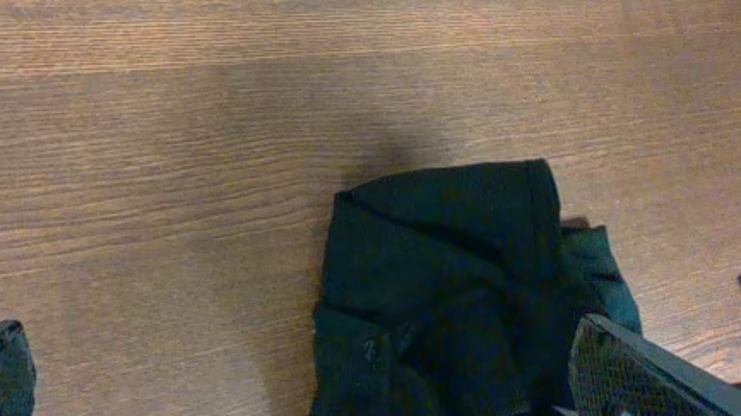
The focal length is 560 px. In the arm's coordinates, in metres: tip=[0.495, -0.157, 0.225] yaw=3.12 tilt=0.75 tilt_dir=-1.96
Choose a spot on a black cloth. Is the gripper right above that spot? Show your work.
Black cloth: pixel (462, 285)
Going straight down, the gripper lands at: (169, 303)
Error right in the image ≈ 0.152 m
Error up in the image ≈ 0.011 m
Image right, in the arm's axes = (cos(yaw), sin(yaw)) = (cos(3.12), sin(3.12)) = (-1.000, 0.022)
Image up, in the arm's axes = (-sin(yaw), cos(yaw)) = (-0.022, -1.000)
Move = error right × image right + error up × image up = 0.152 × (-1.000, 0.022) + 0.011 × (-0.022, -1.000) = (-0.152, -0.008) m
New position = tip + move = (0.495, -0.157) + (-0.152, -0.008) = (0.343, -0.165) m
Length of the move = √((-0.152)² + (-0.008)²) = 0.152 m
Lined up (within 0.02 m)? 0.152 ≥ 0.02, so no
